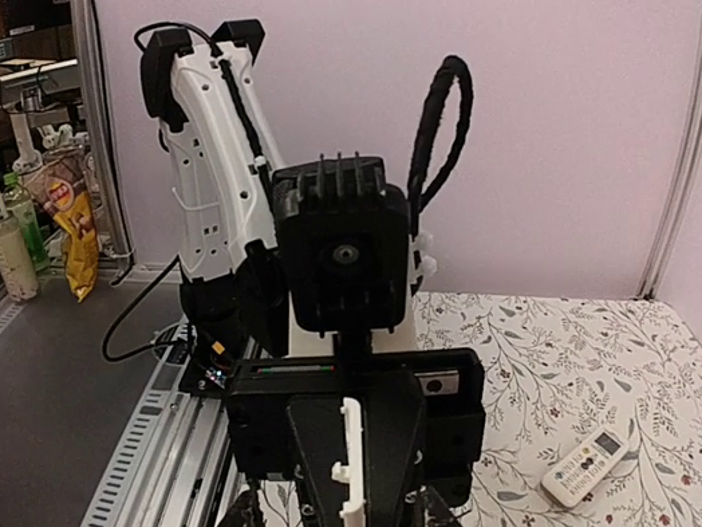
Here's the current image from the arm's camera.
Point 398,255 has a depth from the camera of 5.1 in.
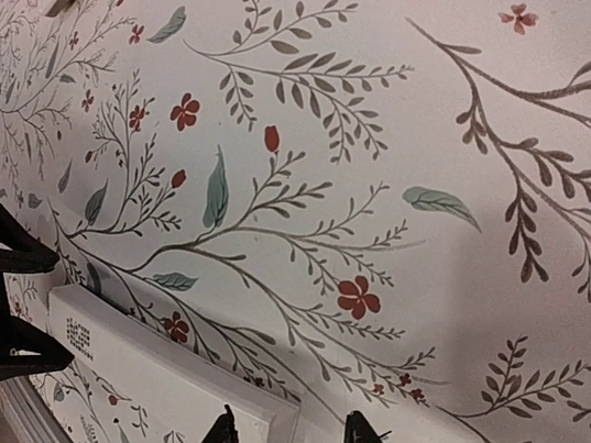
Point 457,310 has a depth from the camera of 4.0 in.
